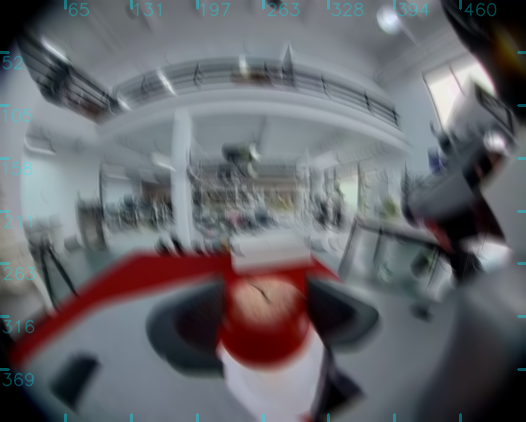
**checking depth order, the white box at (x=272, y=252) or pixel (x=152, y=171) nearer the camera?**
The white box at (x=272, y=252)

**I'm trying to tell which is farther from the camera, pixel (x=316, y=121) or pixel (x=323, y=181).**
Pixel (x=323, y=181)

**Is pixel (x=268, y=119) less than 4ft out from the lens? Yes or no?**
No

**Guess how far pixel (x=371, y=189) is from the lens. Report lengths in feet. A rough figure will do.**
12ft

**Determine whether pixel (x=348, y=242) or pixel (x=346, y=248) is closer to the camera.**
Pixel (x=346, y=248)

